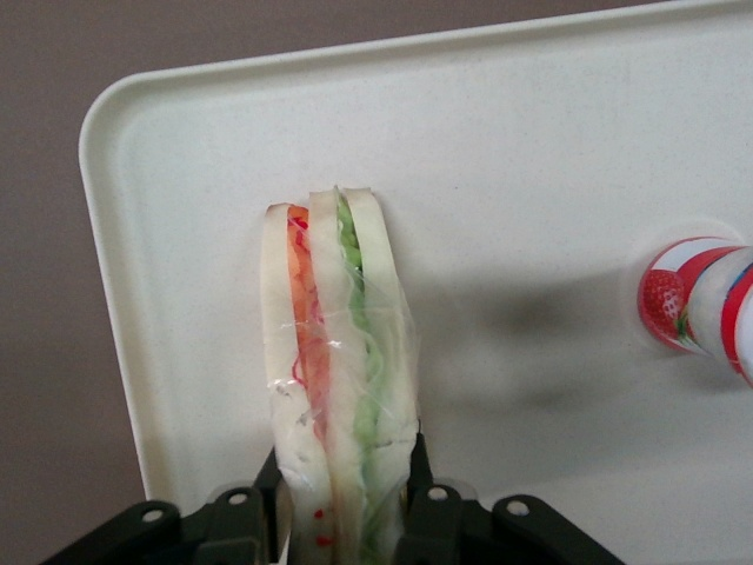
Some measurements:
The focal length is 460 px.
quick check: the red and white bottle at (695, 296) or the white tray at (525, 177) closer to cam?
the red and white bottle
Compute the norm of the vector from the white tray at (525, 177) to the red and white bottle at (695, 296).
about 7.8 cm
